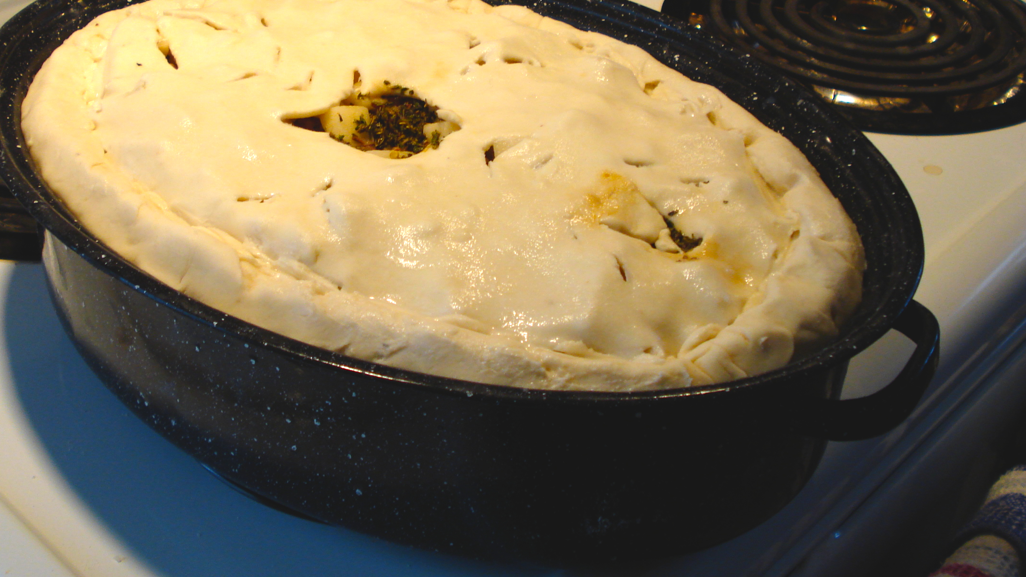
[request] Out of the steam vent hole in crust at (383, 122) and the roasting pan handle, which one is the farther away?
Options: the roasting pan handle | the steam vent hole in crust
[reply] the steam vent hole in crust
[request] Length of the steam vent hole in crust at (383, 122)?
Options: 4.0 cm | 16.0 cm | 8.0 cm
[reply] 8.0 cm
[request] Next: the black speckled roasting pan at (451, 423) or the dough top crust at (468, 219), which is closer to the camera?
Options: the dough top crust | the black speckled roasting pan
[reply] the black speckled roasting pan
